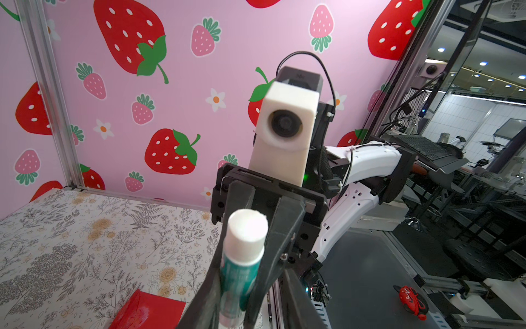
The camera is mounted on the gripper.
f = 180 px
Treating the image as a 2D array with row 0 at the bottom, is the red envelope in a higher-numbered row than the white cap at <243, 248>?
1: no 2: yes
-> 1: no
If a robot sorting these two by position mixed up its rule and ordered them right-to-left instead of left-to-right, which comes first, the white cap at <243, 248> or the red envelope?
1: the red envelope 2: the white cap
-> 2: the white cap
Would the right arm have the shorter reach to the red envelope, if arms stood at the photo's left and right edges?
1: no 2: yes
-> 1: no
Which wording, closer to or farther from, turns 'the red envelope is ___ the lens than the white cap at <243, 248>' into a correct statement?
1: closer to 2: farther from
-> 2: farther from
